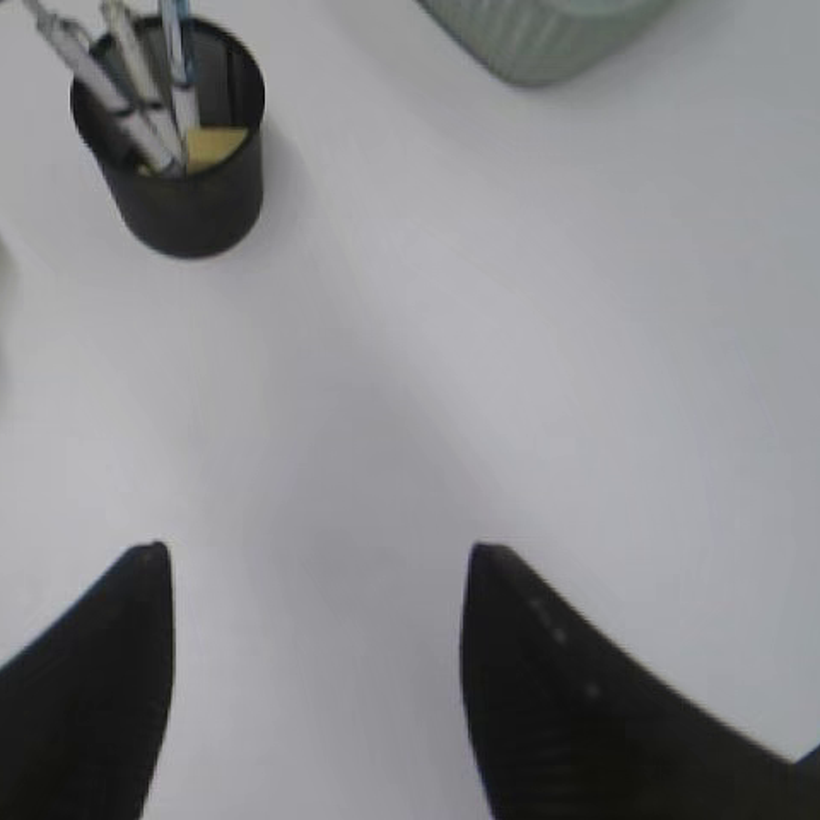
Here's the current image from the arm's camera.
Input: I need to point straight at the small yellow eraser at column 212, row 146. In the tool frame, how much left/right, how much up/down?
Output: left by 4.4 centimeters; up by 3.6 centimeters
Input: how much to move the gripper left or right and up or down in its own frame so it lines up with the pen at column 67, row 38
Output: left by 9.7 centimeters; up by 8.2 centimeters
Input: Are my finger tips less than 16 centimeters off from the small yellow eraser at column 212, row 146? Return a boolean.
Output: false
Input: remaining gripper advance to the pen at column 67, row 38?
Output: 26.5 centimeters
